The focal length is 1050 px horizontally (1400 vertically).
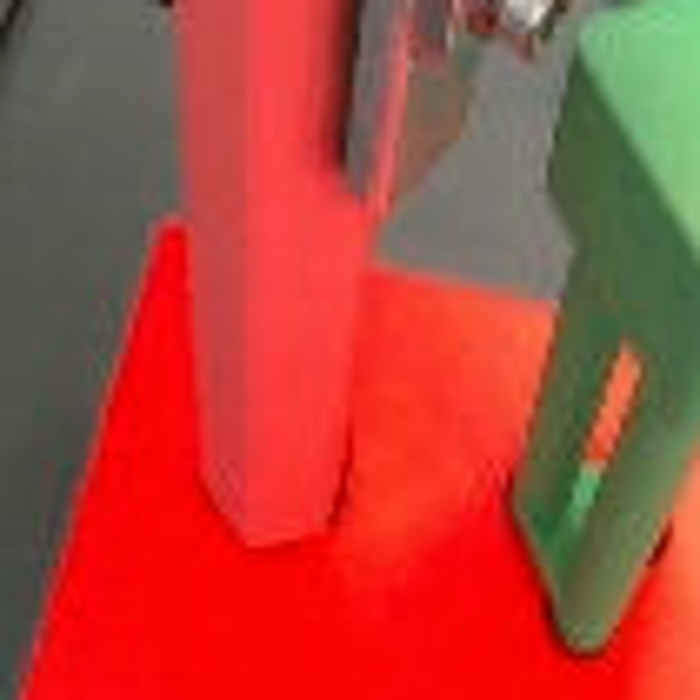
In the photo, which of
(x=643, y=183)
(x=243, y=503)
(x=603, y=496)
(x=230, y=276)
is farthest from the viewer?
(x=243, y=503)

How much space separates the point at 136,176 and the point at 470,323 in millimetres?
129

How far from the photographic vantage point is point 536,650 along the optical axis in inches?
8.66

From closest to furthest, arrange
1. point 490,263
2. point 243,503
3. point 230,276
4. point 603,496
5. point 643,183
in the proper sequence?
point 643,183
point 230,276
point 603,496
point 243,503
point 490,263

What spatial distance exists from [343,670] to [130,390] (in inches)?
2.69

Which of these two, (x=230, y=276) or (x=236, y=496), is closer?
(x=230, y=276)

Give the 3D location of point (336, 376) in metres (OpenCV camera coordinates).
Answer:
(-0.003, 0.003, 0.188)

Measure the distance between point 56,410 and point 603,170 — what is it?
187 mm

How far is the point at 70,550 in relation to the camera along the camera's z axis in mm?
222

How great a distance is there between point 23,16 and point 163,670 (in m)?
0.21

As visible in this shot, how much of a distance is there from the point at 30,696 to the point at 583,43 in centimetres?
14.2

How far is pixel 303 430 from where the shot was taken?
195 mm

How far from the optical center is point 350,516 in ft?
0.75

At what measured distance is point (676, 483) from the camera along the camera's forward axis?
0.17m

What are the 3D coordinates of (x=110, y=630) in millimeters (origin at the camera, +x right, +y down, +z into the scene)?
(-50, 44, 216)

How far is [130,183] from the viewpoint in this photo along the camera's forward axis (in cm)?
32.7

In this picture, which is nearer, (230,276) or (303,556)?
(230,276)

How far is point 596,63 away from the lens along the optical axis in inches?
5.84

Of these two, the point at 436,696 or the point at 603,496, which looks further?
the point at 436,696

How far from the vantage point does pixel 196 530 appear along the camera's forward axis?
22.6 cm

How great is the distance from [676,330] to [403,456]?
97 millimetres

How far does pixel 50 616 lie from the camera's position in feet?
0.71

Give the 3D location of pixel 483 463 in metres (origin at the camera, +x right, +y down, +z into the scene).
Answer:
(0.029, 0.018, 0.237)
